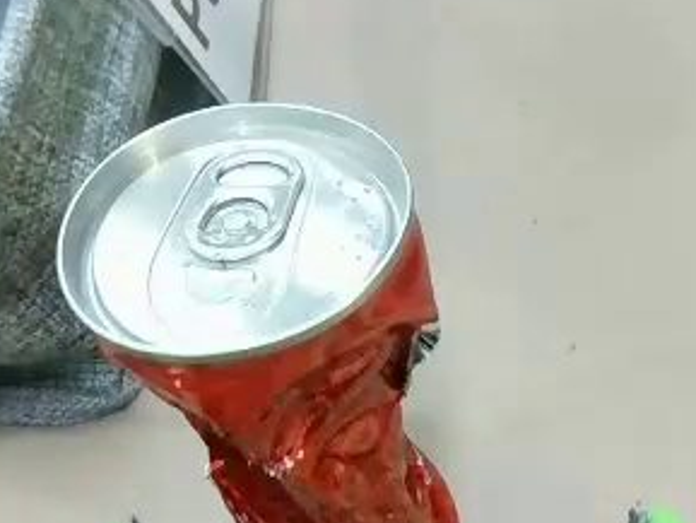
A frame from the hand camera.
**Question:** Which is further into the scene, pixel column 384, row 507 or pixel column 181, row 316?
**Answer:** Pixel column 384, row 507.

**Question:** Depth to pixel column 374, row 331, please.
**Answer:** About 11.8 cm.

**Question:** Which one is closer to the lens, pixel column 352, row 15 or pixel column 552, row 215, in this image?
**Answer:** Pixel column 552, row 215.

